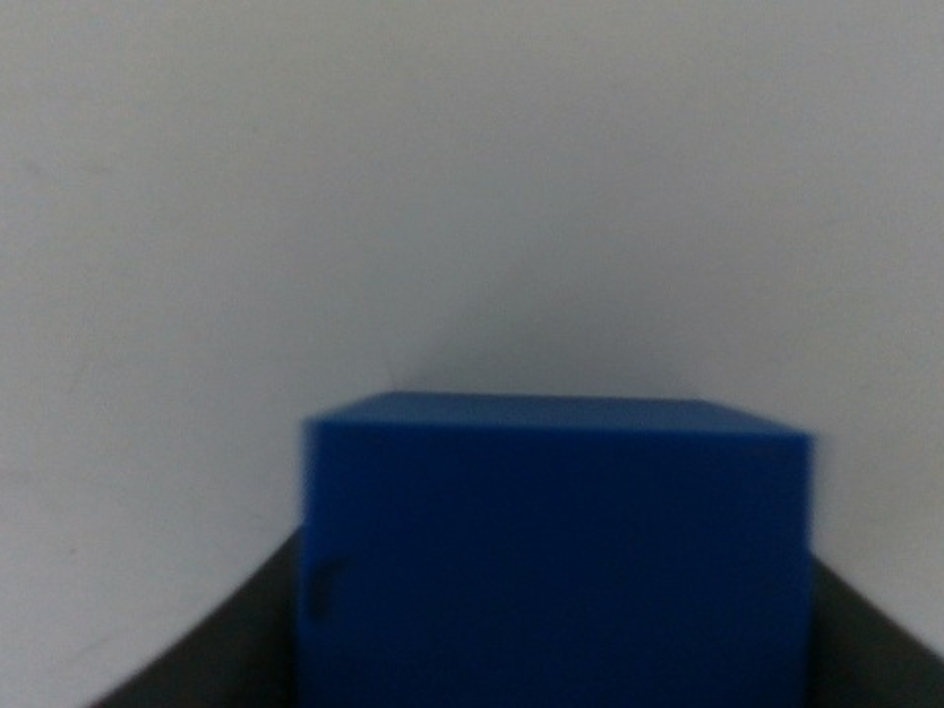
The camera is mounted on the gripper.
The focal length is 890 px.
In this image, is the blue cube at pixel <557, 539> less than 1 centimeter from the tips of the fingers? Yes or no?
No.

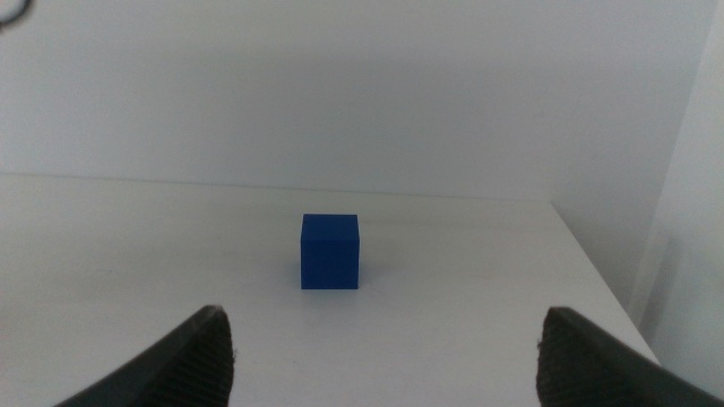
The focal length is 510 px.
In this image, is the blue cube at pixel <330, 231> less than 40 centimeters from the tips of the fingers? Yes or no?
Yes.

